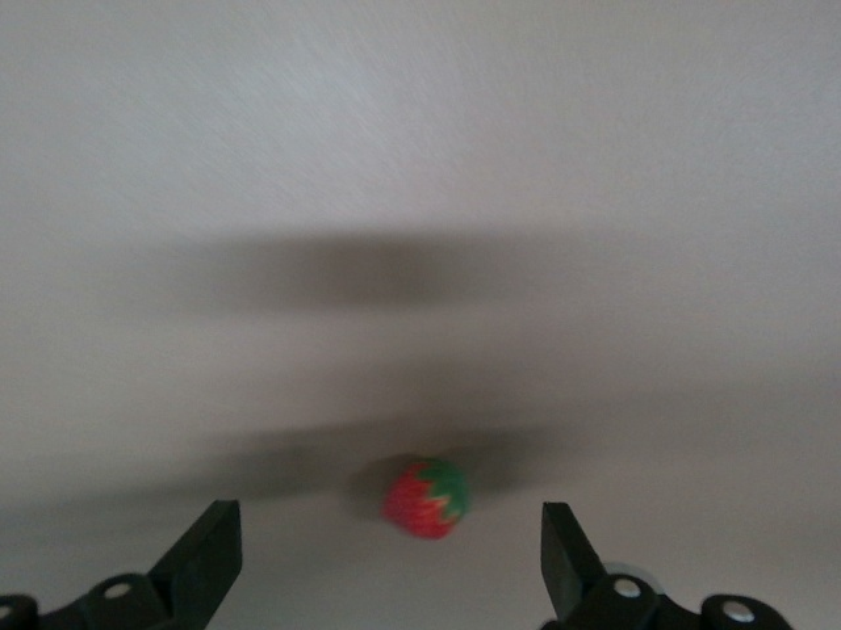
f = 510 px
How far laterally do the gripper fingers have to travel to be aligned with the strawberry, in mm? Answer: right by 10 mm
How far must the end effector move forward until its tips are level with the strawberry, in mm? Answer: approx. 34 mm
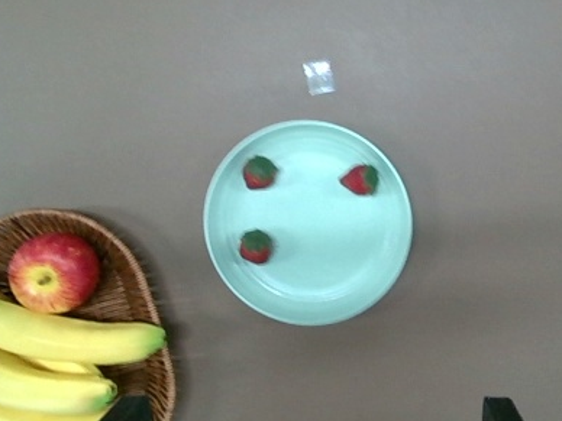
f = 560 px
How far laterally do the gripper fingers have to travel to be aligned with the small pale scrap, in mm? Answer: left by 25 mm
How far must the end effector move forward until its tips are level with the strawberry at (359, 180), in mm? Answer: approx. 366 mm
